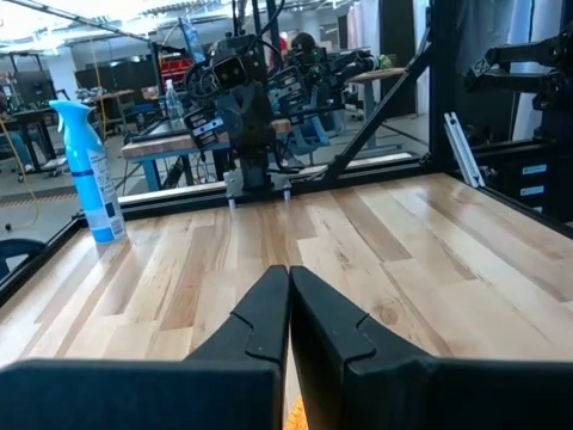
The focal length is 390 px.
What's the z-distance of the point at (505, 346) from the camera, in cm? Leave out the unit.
33.5
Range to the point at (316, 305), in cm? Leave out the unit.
8.0
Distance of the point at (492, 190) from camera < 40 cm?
no
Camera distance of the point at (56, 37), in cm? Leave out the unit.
363.3
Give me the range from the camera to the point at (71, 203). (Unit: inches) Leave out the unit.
145.6
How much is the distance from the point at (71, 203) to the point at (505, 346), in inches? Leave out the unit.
161.5
